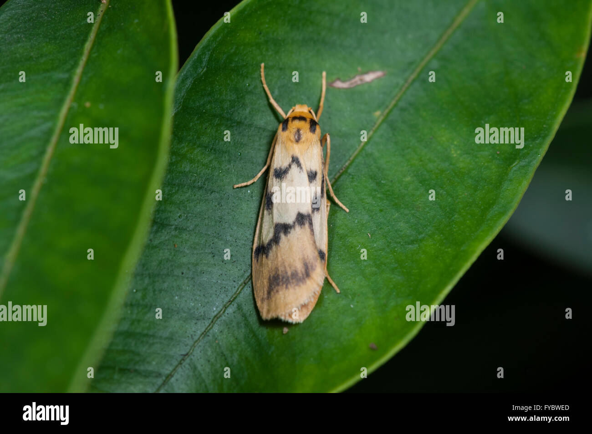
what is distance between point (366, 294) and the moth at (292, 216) 12 mm.
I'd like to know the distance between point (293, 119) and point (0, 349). 26 mm.
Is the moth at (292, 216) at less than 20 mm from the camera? No.
